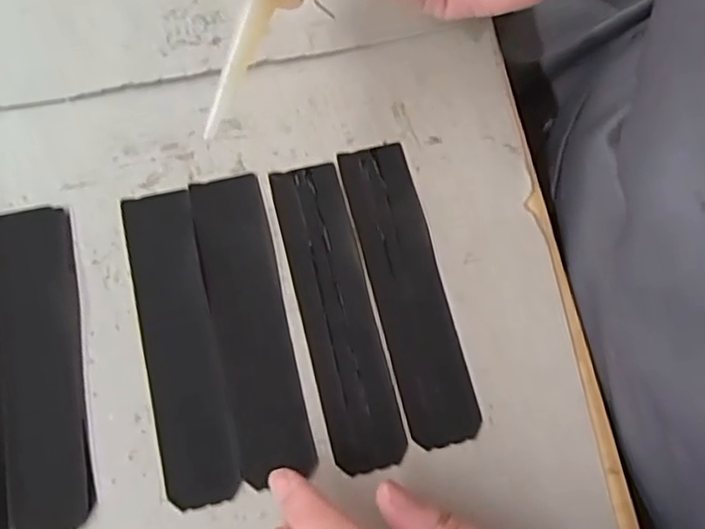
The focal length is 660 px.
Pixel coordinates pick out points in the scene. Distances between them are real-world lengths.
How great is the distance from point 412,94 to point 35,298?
20.0cm

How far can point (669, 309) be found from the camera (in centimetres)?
21.6

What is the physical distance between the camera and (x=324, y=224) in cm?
30.7

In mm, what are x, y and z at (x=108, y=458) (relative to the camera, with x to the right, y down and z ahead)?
(-103, 82, 279)

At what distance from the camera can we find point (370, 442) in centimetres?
28.5

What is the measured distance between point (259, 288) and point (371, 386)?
0.219ft

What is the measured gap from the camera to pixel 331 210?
1.013ft

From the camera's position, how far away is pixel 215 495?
27.8 centimetres

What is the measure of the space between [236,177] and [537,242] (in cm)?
14.3

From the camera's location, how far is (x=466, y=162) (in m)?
0.32

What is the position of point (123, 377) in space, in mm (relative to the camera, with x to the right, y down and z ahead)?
(-101, 50, 289)

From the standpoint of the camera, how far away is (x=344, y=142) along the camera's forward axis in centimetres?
31.7

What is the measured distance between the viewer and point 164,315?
0.972ft

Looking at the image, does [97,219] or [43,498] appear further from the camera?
[97,219]

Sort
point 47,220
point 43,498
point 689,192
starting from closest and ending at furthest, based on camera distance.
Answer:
point 689,192
point 43,498
point 47,220

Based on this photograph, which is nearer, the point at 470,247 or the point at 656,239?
the point at 656,239

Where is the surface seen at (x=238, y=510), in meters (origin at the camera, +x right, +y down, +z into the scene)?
(-0.048, 0.103, 0.277)

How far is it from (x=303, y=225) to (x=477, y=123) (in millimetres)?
98

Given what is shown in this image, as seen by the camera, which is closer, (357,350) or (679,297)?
(679,297)

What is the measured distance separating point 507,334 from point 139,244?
0.17m

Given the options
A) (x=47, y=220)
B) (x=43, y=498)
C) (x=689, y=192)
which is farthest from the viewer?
(x=47, y=220)

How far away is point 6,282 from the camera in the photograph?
0.30m

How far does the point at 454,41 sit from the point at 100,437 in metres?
0.25
